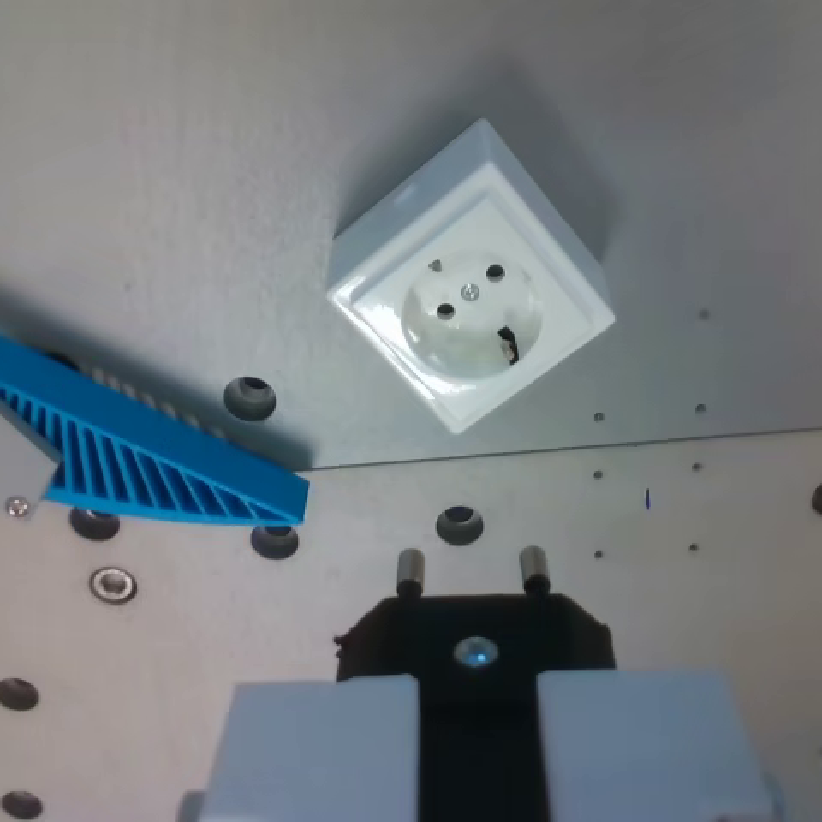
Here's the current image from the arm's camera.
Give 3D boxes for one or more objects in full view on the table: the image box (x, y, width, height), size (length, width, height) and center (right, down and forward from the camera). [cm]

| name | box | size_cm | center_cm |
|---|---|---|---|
| white power socket | [329, 120, 286, 313] | [6.1, 6.1, 4.9] | [1.8, -4.2, 31.5] |

